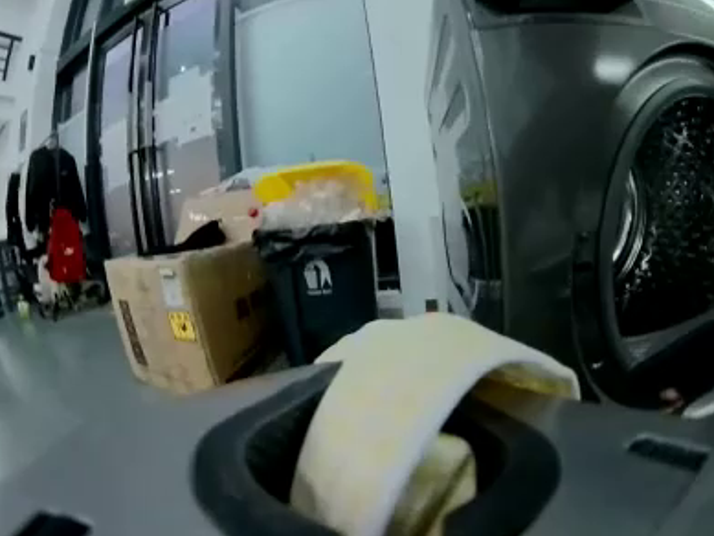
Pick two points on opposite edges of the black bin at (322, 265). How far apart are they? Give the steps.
True size: about 32.6 cm
Opposite edges: (276, 298), (373, 271)
Size in pixels = sqrt((373 - 276)^2 + (298 - 271)^2) = 101 px
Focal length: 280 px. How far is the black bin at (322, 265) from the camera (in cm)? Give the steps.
Distance from the camera = focal length * true size / size in pixels = 280 * 32.6 / 101 = 90.4 cm
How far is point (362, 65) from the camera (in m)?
1.401
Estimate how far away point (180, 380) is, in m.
0.732
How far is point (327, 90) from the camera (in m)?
1.456
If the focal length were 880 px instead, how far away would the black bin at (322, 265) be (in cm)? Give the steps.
Distance from the camera = focal length * true size / size in pixels = 880 * 32.6 / 101 = 284.0 cm
